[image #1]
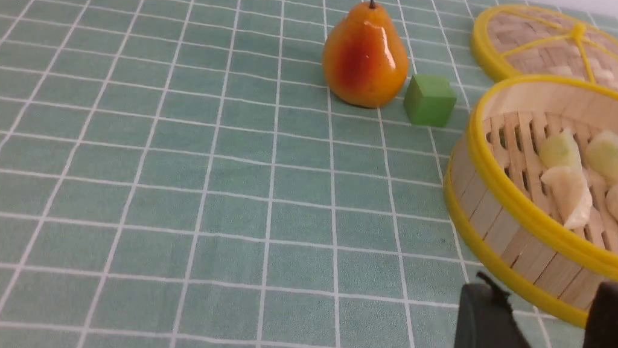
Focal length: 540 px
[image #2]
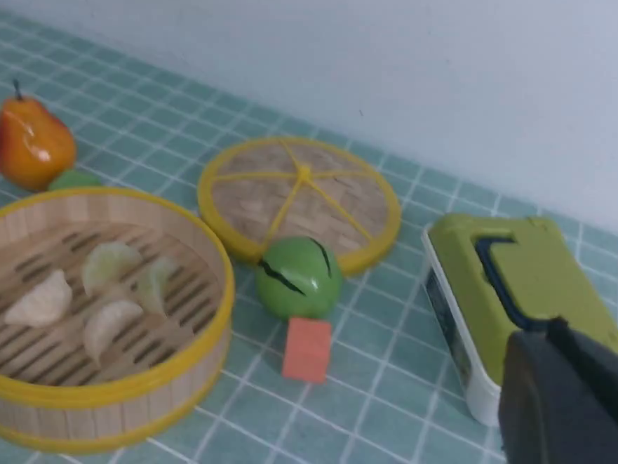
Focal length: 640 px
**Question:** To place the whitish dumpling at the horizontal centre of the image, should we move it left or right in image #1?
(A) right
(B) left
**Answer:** B

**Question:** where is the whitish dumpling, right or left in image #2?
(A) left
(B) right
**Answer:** A

